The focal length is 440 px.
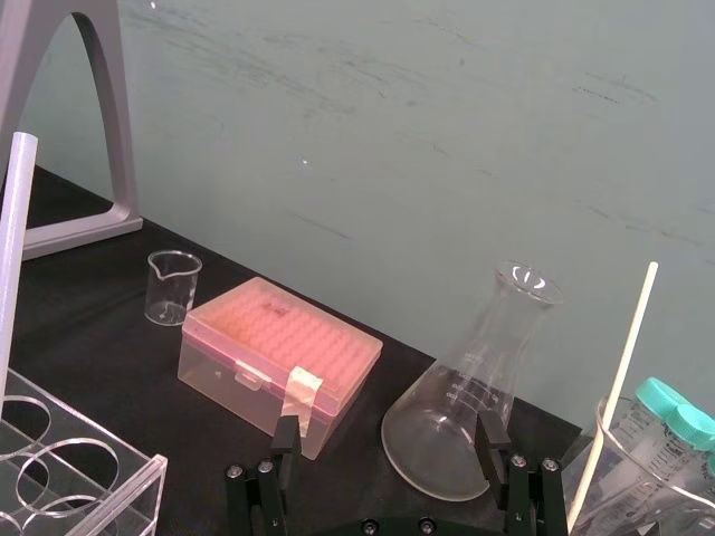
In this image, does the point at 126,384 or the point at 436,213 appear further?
the point at 436,213

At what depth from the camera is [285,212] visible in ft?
2.39

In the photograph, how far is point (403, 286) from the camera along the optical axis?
705 millimetres

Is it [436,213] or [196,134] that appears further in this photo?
[196,134]

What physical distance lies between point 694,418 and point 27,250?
48.3cm

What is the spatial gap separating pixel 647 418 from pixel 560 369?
0.42 m

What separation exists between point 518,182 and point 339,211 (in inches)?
10.64

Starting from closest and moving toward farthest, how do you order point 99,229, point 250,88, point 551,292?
point 551,292
point 99,229
point 250,88

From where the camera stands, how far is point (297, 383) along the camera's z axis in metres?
0.26

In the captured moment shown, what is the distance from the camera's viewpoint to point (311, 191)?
0.70 m

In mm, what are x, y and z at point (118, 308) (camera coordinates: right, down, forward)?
(-191, 27, 344)

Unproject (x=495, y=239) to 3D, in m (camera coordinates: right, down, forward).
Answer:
(0.192, -0.051, 0.632)

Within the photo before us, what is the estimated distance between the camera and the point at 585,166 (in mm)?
564

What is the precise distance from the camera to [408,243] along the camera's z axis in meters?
0.68

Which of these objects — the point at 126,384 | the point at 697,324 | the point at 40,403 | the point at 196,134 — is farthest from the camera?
the point at 196,134

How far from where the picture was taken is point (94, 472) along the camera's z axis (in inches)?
9.04

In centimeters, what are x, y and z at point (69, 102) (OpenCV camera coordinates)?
(-53.3, -31.6, 79.6)

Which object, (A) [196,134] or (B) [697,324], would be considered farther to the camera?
(A) [196,134]

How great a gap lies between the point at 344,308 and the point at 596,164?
434 mm

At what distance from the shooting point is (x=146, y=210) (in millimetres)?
822

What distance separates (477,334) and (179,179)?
673mm

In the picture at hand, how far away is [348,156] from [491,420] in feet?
1.81

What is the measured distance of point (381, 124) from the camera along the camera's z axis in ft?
2.07
